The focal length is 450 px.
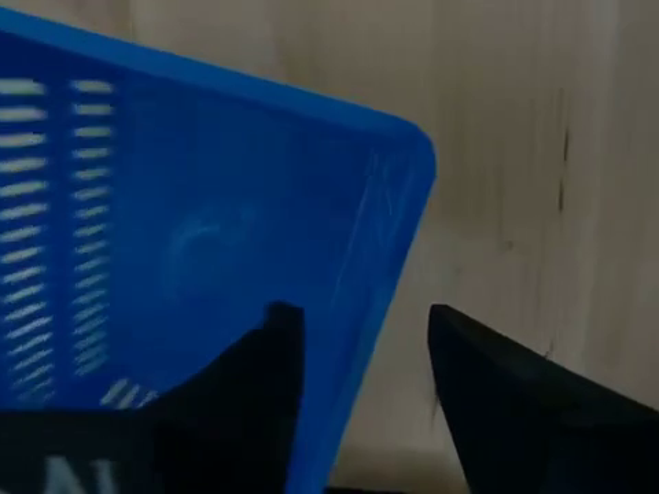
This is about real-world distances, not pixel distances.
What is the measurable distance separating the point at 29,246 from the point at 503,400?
150 mm

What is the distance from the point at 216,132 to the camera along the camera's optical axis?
15.6 cm

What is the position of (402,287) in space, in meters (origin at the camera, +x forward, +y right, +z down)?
(0.169, 0.028, 0.015)

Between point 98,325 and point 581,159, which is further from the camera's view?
point 98,325

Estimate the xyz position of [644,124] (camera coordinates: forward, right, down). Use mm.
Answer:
(135, 97, -38)

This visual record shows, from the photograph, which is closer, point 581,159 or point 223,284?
point 581,159

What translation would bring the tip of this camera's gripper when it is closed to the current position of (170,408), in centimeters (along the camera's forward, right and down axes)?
(-5.2, -3.1, 0.0)

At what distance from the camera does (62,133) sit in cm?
14.2

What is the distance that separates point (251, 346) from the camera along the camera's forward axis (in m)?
0.078

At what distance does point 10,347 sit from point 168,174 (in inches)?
3.16

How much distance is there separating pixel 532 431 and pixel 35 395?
178 mm

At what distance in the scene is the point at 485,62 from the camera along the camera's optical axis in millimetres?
137

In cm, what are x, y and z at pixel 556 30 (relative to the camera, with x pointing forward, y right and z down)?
(13.0, 6.7, -6.4)

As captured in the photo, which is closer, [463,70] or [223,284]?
[463,70]

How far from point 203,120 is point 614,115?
0.436ft

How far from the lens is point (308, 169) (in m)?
0.155

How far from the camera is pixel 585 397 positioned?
6.3 cm

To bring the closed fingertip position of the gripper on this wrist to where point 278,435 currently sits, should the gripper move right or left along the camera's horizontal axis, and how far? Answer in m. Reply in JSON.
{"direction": "left", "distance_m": 0.020}

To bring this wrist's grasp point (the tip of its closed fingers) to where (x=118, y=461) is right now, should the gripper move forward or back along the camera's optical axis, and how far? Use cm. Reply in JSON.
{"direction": "back", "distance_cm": 7.6}

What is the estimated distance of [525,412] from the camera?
65mm

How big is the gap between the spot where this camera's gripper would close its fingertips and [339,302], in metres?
0.063

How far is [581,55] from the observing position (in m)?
0.131

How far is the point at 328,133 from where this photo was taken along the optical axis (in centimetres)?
14.9

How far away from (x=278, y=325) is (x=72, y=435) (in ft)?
0.187

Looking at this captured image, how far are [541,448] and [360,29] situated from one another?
0.126 metres
